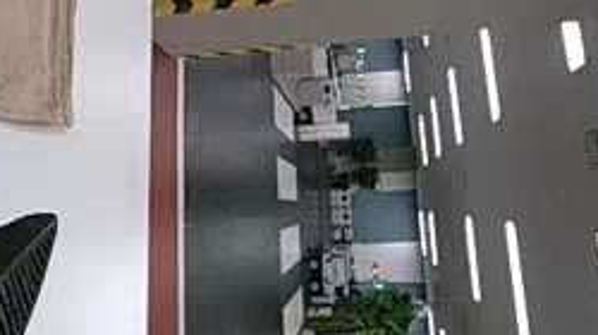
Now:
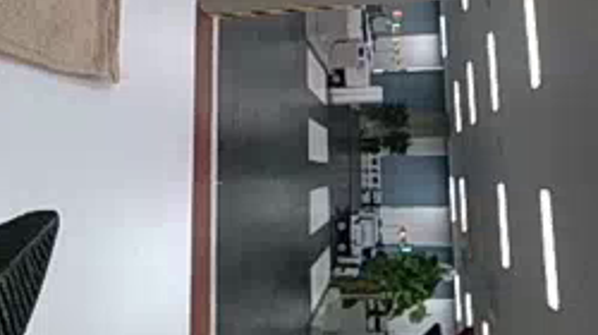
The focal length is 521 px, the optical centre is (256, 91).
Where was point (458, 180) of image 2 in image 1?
[427, 214]
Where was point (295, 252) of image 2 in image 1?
[267, 294]
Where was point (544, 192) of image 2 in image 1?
[509, 224]
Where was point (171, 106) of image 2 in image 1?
[125, 153]
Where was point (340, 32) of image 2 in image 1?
[306, 70]
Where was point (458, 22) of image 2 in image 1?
[420, 59]
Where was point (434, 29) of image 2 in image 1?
[397, 66]
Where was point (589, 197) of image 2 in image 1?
[552, 227]
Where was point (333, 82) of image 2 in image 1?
[300, 119]
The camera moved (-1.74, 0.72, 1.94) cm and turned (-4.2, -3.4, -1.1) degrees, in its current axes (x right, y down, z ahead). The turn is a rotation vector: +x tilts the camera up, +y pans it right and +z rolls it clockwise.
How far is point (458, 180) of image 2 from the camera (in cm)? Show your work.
Same point in image 1: (427, 214)
Lens distortion: small
Without the rotation = (427, 214) rotated by (4.2, 3.4, 1.1) degrees = (457, 180)
Disparity in x = 457 - 458 = -1 px, too small to triangulate
Depth ≈ 999.6 cm
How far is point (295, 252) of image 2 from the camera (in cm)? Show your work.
Same point in image 1: (267, 294)
Lens distortion: small
Without the rotation = (267, 294) rotated by (4.2, 3.4, 1.1) degrees = (294, 252)
Disparity in x = 294 - 295 = -1 px, too small to triangulate
Depth ≈ 560.3 cm
